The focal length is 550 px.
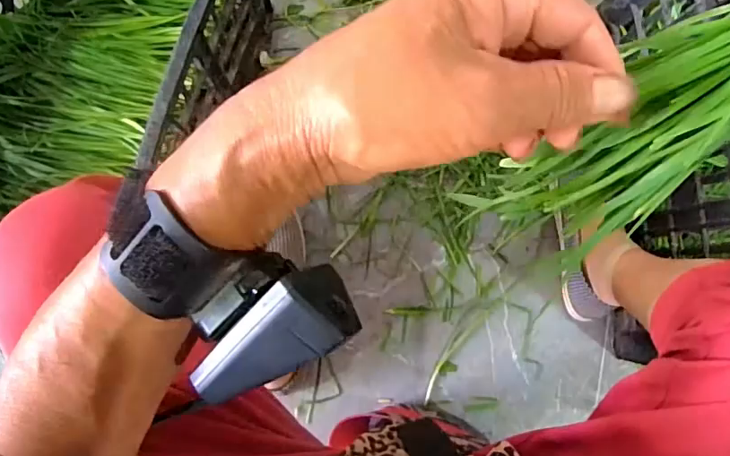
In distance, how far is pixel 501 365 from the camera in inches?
25.76

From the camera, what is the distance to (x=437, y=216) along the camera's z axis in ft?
2.16

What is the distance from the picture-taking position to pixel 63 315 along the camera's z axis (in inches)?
7.17

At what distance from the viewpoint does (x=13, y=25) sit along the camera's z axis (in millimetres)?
538

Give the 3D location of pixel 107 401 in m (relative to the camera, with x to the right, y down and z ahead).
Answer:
(-0.105, 0.068, 0.195)

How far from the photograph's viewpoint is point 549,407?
2.123 ft

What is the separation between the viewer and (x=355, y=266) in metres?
0.65

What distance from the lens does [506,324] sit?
0.66 m

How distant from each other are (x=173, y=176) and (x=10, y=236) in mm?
146

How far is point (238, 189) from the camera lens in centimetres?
16.8

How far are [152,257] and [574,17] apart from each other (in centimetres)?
15.8

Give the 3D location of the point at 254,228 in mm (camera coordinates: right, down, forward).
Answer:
(-38, 0, 185)

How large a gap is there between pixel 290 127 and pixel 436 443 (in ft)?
1.00

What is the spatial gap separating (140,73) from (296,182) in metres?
0.49

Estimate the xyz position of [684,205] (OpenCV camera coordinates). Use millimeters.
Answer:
(331, -24, 508)

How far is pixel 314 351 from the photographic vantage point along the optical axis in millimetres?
188
